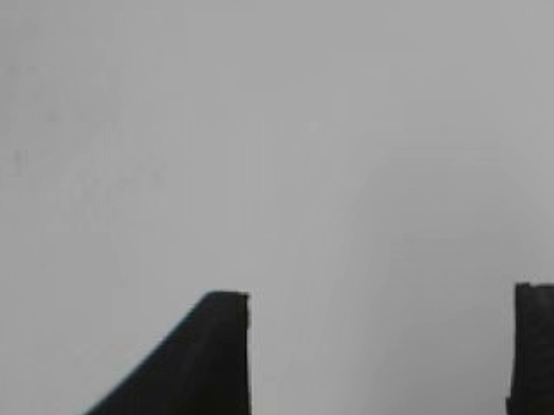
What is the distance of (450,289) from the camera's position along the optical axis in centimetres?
37.5

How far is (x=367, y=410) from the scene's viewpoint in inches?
13.73

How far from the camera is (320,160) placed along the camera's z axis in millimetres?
421

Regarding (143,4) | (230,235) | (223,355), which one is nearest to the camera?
(223,355)

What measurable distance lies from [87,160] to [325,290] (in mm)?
138

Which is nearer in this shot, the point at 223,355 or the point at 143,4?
the point at 223,355

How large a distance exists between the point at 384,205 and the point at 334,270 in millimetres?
42

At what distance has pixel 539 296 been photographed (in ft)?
0.363

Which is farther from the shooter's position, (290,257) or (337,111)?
(337,111)

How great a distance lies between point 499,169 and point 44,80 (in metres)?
0.241

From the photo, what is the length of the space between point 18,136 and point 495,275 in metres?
0.245

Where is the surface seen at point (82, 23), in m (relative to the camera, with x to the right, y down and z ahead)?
(-0.106, -0.102, 0.488)

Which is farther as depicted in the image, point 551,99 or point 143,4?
point 143,4

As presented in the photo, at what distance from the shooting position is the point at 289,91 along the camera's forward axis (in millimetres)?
448

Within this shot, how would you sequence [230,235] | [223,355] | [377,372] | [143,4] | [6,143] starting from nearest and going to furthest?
1. [223,355]
2. [377,372]
3. [230,235]
4. [6,143]
5. [143,4]

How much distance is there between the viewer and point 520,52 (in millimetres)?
449

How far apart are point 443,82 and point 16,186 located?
218 mm

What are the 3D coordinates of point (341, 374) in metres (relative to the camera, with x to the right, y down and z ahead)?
(0.027, 0.070, 0.359)

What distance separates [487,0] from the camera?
473 millimetres

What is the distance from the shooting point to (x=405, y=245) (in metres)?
0.390

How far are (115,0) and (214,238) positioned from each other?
0.173 meters

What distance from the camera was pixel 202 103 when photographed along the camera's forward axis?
17.64 inches

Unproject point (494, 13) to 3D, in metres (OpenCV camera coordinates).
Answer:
(0.122, -0.110, 0.467)
